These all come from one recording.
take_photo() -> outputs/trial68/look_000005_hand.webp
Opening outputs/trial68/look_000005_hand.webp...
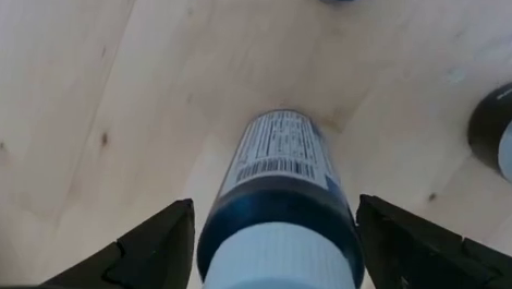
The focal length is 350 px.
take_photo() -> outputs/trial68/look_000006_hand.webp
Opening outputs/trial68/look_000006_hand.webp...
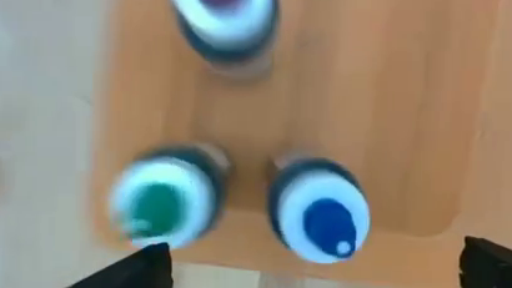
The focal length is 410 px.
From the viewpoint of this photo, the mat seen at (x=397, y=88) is twenty-one centimetres away.
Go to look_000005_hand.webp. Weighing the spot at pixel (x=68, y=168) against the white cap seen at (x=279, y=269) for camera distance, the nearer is the white cap seen at (x=279, y=269).
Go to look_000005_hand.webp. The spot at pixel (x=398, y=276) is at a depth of eight centimetres.
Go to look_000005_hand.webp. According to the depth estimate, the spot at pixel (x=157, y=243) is seven centimetres from the camera.
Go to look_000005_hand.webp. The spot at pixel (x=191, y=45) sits fourteen centimetres from the camera.
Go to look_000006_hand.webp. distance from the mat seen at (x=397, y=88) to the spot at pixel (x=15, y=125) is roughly twenty centimetres
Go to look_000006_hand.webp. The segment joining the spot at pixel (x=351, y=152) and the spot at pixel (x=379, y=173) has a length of two centimetres.
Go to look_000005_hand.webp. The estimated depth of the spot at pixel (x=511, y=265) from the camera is six centimetres.
